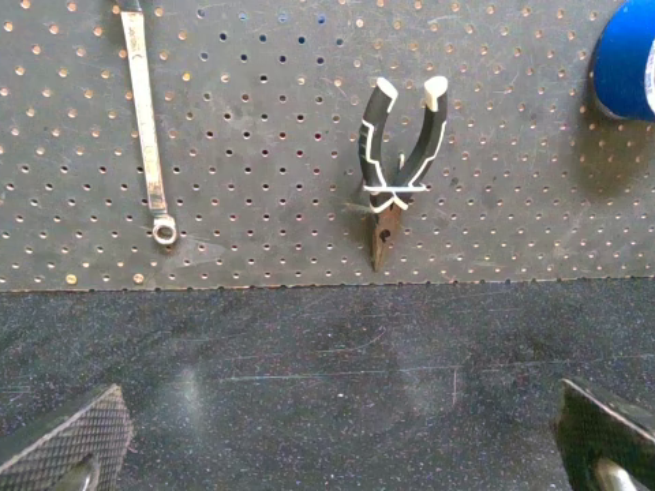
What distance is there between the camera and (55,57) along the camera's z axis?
11.16 inches

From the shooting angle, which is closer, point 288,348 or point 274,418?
point 274,418

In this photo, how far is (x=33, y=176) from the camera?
0.316 metres

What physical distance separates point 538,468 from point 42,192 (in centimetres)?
37.4

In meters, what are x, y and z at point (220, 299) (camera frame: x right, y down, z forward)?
(-0.087, 0.044, 0.360)

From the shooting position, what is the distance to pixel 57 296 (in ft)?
1.157

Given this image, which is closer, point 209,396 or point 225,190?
point 209,396

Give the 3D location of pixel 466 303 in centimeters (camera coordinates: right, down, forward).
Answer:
(11.7, 4.9, 37.4)

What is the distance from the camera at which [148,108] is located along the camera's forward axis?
0.299 metres

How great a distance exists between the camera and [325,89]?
1.023ft

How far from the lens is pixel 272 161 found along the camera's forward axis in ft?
1.086

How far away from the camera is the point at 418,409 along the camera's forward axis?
0.277 metres

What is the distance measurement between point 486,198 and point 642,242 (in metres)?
0.168

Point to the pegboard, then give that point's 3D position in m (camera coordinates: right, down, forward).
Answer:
(259, 205), at (-0.053, -0.031, 0.347)

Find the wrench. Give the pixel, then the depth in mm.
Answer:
[146,124], 303 mm

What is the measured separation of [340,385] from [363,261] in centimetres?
12.2

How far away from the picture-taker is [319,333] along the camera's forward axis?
1.088 ft

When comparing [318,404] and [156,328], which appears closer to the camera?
[318,404]

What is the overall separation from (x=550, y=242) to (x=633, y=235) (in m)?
0.081
